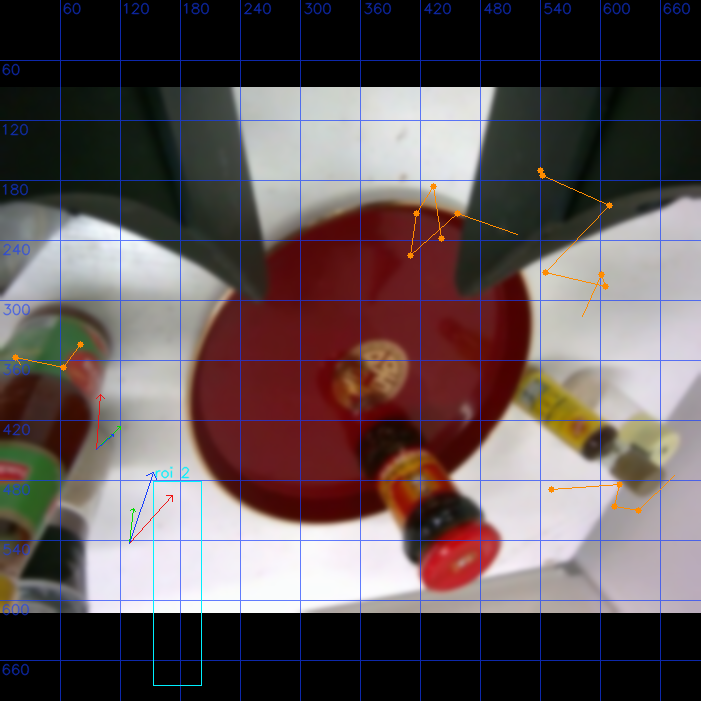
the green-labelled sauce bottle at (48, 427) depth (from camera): 7.1 in.
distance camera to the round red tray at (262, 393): 13.4 in.
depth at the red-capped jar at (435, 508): 12.4 in.
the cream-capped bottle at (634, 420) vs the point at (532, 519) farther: The point at (532, 519).
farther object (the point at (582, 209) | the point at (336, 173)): The point at (336, 173).
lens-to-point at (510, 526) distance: 23.3 in.
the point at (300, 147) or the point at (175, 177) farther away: The point at (300, 147).
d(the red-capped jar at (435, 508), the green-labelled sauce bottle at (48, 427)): 9.8 in.
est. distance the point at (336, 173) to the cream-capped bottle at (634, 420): 14.6 in.
